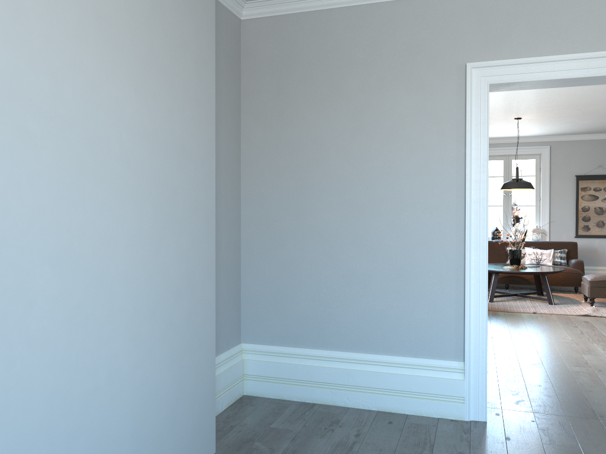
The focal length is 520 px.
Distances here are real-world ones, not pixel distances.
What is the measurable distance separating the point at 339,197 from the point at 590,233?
25.4 feet

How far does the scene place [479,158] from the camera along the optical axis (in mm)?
3209

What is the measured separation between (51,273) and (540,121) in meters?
8.06

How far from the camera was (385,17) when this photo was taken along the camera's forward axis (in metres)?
3.40

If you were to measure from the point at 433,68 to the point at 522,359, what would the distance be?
9.10ft

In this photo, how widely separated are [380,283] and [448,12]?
1763mm

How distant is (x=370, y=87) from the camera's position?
3.43 meters

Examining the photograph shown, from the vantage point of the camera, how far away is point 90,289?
1.88 m

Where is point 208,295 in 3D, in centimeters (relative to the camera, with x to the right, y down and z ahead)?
(-49, 37, 271)

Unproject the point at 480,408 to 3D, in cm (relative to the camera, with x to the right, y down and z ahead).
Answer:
(109, 114, 323)

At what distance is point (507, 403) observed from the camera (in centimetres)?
354

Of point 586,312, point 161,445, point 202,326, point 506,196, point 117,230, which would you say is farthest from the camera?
point 506,196

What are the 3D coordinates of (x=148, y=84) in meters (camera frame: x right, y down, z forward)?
(-0.65, -0.58, 2.21)

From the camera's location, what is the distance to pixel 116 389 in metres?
2.02

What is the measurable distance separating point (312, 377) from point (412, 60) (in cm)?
218

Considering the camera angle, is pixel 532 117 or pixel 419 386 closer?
pixel 419 386

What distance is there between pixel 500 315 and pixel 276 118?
4.45m

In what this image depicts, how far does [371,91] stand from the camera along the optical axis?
11.3 ft

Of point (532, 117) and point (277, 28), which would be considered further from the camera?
point (532, 117)

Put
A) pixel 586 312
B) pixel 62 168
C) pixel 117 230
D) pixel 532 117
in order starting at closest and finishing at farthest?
1. pixel 62 168
2. pixel 117 230
3. pixel 586 312
4. pixel 532 117

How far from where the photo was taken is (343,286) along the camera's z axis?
3508mm

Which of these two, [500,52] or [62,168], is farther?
[500,52]

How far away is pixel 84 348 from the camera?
1.85 meters
